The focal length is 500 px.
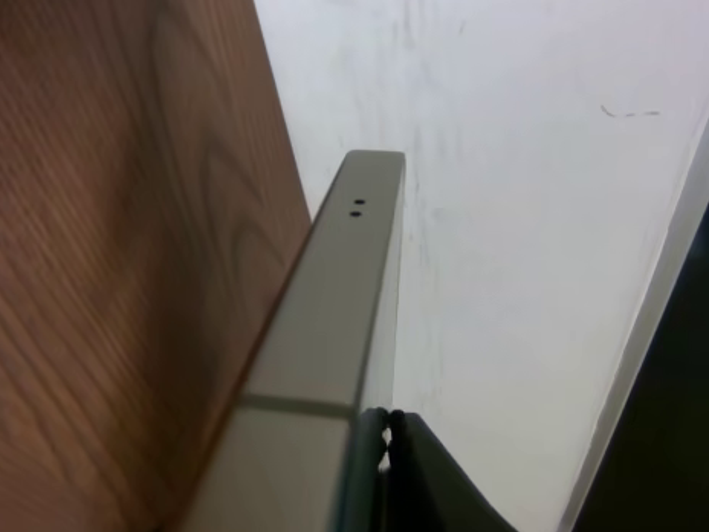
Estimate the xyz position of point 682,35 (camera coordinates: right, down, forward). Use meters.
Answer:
(0.212, -0.149, 0.320)

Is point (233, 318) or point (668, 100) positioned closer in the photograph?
point (668, 100)

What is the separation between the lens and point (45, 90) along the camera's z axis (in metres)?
0.294

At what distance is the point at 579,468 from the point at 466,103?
576 millimetres

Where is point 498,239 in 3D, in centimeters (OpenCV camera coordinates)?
(14.3, -2.7, 49.4)

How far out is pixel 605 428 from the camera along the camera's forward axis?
2.065 feet

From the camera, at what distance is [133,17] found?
1.094 ft

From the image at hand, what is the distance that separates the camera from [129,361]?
40.2 centimetres

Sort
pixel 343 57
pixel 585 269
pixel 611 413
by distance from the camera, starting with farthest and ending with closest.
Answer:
pixel 611 413
pixel 585 269
pixel 343 57

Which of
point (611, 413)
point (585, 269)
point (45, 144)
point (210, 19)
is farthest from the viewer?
point (611, 413)

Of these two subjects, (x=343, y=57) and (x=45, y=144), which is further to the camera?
(x=343, y=57)

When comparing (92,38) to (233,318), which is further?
(233,318)

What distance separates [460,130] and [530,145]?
0.197 ft

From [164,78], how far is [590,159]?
339 millimetres

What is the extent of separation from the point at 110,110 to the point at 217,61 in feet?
0.364

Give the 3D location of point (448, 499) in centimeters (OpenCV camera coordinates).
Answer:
(1.2, 3.0, 6.3)

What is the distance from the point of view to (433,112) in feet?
1.405

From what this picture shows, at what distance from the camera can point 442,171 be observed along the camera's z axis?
467mm

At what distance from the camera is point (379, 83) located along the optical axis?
0.430 meters

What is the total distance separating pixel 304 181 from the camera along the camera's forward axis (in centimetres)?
55.6

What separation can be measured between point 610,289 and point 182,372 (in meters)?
0.415

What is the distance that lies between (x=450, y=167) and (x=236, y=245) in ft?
0.717

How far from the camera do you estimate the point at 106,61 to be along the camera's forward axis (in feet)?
1.062
